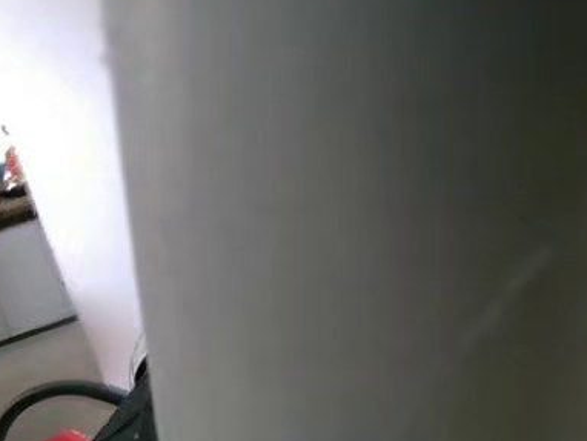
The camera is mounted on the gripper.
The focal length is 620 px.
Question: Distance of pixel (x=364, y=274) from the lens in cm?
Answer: 4.5 cm

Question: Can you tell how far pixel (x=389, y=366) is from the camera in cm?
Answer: 4.7 cm

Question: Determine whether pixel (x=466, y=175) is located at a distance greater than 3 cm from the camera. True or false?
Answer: True

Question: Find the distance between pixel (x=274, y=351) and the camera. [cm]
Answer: 5.0 cm

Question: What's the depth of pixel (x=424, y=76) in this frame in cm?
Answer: 4.1 cm

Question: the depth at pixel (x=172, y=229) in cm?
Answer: 5.2 cm

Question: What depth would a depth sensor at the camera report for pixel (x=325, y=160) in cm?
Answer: 4.4 cm

